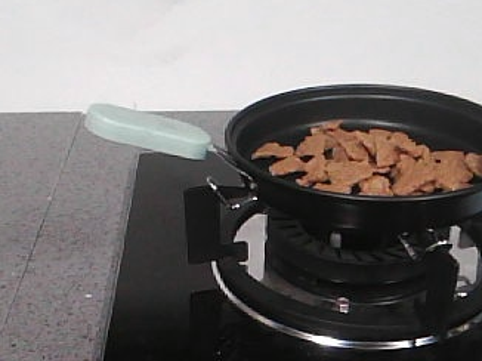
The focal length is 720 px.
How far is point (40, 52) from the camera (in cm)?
65.1
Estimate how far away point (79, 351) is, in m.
0.394
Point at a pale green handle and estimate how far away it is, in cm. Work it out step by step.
Location: (124, 126)
Edges: (87, 116), (210, 145)
Apparent span = √((210 − 87)² + (145 − 116)²) = 126 px
Real span ≈ 6.4 cm
Depth = focal length × real span ÷ apparent span = 720 × 6.4 ÷ 126 = 36.6 cm
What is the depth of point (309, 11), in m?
0.638
